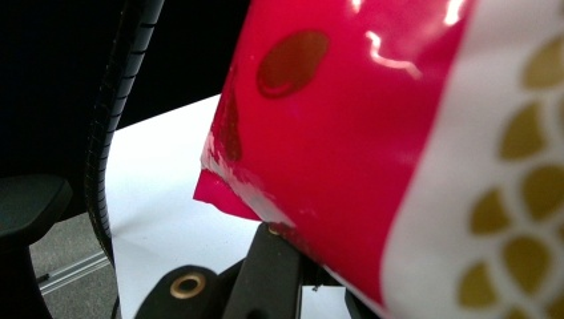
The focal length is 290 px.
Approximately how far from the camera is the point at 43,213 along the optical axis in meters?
0.246

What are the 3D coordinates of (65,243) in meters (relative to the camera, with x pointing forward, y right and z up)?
(1.177, -0.884, -0.343)

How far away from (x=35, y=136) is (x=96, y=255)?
744 millimetres

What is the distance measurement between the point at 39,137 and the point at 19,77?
11.4 centimetres

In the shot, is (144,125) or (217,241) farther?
(144,125)

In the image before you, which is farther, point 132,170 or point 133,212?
point 132,170

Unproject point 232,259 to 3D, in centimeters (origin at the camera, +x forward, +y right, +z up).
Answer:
(19.9, -3.4, -6.9)

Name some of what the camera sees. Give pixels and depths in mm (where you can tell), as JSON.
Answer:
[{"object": "black chair", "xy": [33, 200], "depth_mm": 257}, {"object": "bag", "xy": [346, 133]}]

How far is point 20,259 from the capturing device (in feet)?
0.956

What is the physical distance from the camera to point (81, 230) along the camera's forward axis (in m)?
1.231

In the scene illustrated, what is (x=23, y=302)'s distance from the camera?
0.303 m

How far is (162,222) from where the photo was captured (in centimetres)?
24.0

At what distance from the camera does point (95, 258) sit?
3.596 ft

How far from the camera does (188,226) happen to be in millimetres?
232

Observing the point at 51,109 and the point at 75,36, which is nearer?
the point at 75,36

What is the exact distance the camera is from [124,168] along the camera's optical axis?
12.54 inches

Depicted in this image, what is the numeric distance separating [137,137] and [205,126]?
9.1 cm

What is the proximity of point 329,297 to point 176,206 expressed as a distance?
15.3 centimetres
